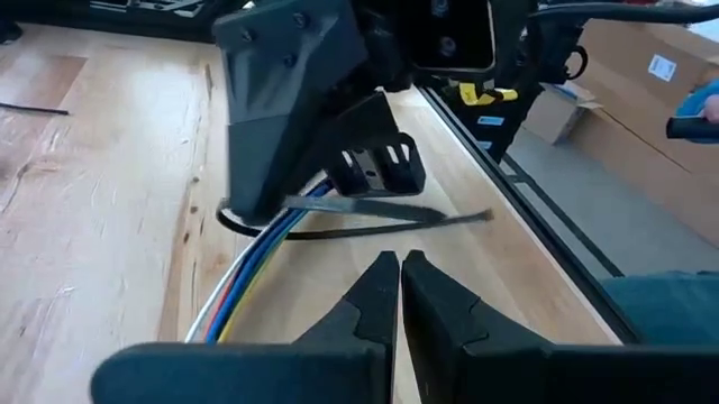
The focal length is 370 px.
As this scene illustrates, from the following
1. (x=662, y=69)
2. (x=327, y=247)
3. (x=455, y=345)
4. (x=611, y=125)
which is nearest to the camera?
(x=455, y=345)

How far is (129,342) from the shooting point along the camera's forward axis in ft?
0.480

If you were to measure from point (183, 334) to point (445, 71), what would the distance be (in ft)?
0.541

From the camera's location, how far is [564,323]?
0.661ft

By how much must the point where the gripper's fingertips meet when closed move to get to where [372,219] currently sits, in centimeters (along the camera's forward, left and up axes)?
(12.1, 0.4, 1.0)

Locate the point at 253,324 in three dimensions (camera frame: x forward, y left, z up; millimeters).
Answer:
(163, 49, -54)

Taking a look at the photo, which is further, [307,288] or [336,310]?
[307,288]

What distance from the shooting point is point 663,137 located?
6.206ft

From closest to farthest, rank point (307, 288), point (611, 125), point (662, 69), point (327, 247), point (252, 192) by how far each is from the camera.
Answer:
point (252, 192) < point (307, 288) < point (327, 247) < point (662, 69) < point (611, 125)

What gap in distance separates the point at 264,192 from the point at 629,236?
205.5 centimetres

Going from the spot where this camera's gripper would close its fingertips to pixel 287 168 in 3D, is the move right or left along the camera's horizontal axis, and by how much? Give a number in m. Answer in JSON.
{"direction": "left", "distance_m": 0.037}

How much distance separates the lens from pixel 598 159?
2.167 meters

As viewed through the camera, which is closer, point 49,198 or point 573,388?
point 573,388

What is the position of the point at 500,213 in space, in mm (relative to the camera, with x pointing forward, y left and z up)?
(266, -101, -7)

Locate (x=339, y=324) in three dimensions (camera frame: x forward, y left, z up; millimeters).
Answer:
(63, 4, -21)

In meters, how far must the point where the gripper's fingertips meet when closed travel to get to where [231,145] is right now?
0.071

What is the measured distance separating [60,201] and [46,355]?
0.089 meters

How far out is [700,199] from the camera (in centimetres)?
180.3

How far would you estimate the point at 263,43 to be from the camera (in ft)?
0.449

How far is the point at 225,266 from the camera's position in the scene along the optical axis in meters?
0.183

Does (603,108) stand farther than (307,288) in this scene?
Yes

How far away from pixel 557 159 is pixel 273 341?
2.322 meters

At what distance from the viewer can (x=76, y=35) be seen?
33.2 centimetres

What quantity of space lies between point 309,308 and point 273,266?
1.20 inches

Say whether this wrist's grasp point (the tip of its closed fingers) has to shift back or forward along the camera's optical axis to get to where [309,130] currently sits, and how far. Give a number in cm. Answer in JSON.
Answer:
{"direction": "forward", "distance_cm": 2.8}

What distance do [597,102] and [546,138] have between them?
0.326 m

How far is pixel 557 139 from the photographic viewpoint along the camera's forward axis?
2.222m
